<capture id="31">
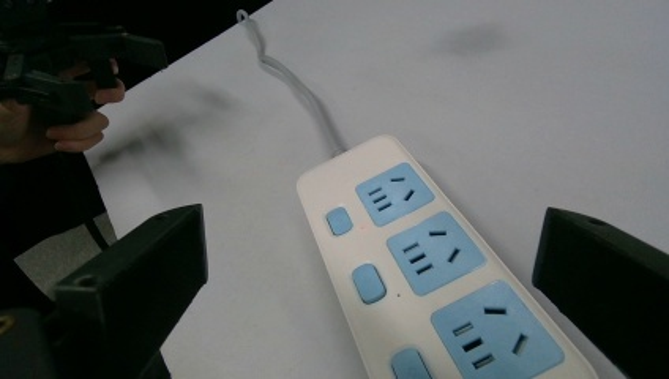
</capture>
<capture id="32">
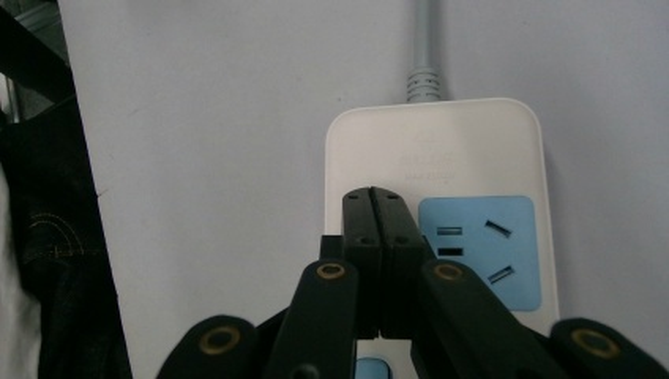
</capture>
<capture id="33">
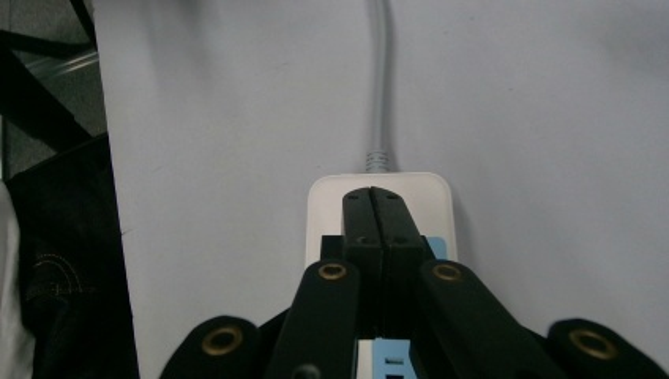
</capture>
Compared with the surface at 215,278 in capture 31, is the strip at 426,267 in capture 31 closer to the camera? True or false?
True.

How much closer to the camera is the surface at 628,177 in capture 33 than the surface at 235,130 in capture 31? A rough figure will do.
16 centimeters.

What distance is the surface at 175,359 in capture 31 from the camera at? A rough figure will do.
Approx. 20 centimeters.

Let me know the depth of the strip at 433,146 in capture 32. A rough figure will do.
Approx. 11 centimeters.

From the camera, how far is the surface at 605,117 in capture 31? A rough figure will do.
Approx. 20 centimeters.

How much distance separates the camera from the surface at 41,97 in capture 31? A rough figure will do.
Approx. 24 centimeters.

